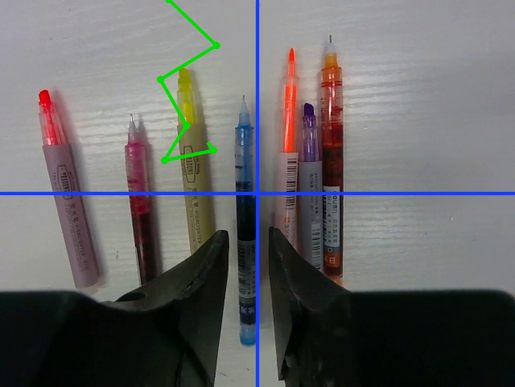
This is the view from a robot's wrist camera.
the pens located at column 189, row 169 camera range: 15.0 cm
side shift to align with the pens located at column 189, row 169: Left: 2.7 cm
